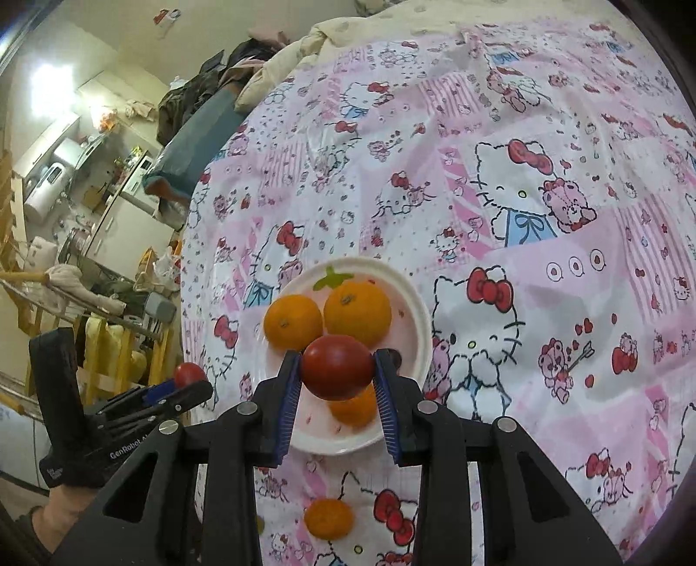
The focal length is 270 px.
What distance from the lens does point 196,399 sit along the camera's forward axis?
18.5 centimetres

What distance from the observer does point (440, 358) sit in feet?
0.67

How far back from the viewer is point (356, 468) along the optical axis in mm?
204

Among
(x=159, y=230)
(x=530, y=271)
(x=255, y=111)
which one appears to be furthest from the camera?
(x=159, y=230)

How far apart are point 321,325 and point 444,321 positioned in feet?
0.40

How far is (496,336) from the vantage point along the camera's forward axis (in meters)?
0.18

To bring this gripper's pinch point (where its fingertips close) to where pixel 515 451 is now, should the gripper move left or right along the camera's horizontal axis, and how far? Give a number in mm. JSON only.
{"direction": "right", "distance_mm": 46}

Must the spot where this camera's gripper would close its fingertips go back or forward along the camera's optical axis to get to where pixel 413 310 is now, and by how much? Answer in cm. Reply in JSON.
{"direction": "forward", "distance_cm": 9.7}

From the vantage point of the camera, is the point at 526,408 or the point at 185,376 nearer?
the point at 526,408

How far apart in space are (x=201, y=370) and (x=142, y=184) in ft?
1.43

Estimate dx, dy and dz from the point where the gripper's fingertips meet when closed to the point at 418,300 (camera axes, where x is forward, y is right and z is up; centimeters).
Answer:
(9.4, 6.8, 2.8)

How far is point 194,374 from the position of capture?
0.21m

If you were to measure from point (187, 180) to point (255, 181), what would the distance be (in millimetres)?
155

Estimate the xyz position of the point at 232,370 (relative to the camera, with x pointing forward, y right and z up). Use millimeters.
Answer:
(321, -138, -104)

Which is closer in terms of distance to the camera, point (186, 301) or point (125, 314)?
point (186, 301)

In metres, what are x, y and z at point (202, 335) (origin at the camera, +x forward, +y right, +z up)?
(0.384, -0.213, -0.071)

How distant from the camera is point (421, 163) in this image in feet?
0.95

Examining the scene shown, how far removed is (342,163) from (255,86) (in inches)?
21.90

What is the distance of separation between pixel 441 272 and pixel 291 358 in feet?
0.57

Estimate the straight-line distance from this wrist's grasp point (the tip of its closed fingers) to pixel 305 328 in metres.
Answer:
0.13

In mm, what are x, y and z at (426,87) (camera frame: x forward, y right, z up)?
(311, 137, 314)

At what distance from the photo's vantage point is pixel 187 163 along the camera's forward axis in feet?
1.49

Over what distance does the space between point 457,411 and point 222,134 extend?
73.4 centimetres

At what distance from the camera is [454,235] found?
23.7cm

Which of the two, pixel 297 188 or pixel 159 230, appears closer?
pixel 297 188

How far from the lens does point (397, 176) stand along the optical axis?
29.1 centimetres

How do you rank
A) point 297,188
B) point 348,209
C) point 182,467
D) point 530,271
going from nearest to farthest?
1. point 182,467
2. point 530,271
3. point 348,209
4. point 297,188
